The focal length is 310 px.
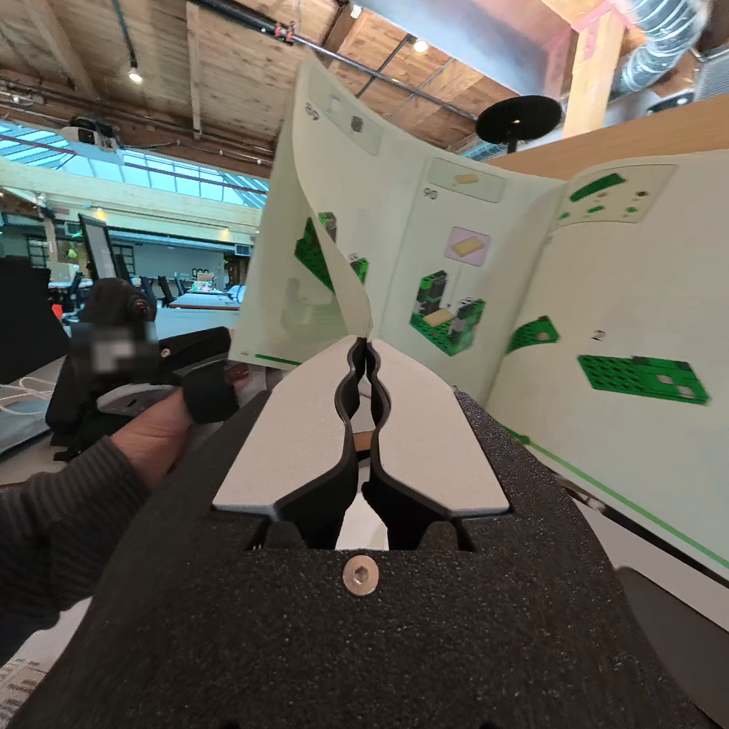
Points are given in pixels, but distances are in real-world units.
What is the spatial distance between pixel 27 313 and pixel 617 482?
1089 mm

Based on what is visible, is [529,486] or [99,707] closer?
[99,707]

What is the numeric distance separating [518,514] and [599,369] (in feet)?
0.430

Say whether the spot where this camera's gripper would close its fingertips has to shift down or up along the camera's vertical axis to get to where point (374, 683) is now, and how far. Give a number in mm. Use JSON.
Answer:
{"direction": "down", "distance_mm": 51}

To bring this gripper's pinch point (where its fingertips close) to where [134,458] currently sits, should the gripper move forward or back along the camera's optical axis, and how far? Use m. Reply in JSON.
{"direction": "forward", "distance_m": 0.022}

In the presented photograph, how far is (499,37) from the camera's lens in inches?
74.23

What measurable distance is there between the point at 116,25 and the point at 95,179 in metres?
2.658

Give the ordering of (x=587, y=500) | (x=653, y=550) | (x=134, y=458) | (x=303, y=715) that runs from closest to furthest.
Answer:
1. (x=303, y=715)
2. (x=134, y=458)
3. (x=653, y=550)
4. (x=587, y=500)

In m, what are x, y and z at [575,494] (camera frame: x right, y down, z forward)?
(0.291, 0.180, 0.423)

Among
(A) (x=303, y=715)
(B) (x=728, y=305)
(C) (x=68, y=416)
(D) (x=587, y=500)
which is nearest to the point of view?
(A) (x=303, y=715)

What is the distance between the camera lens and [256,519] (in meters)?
0.061

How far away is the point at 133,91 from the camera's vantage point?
4.172 meters

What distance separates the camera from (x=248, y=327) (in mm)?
182

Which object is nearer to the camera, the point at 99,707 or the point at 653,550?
the point at 99,707

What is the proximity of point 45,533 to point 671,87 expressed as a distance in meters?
4.414

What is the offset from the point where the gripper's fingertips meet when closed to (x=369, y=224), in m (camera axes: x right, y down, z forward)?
(0.003, -0.082, 0.058)

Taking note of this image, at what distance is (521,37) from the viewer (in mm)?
2014

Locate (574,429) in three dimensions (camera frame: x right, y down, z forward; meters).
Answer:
(0.106, 0.033, 0.154)

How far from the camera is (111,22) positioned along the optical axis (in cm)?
307.8

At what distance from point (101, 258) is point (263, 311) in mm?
1222

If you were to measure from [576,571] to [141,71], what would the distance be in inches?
231.53

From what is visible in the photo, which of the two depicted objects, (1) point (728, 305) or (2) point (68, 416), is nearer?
(1) point (728, 305)

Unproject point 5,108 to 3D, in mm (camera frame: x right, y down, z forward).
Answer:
(-4673, -3329, 3981)

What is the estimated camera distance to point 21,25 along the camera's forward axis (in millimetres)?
3193

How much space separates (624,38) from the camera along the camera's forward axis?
2.180m

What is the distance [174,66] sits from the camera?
363.6cm

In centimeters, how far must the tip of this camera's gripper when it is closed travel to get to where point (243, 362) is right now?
8.6
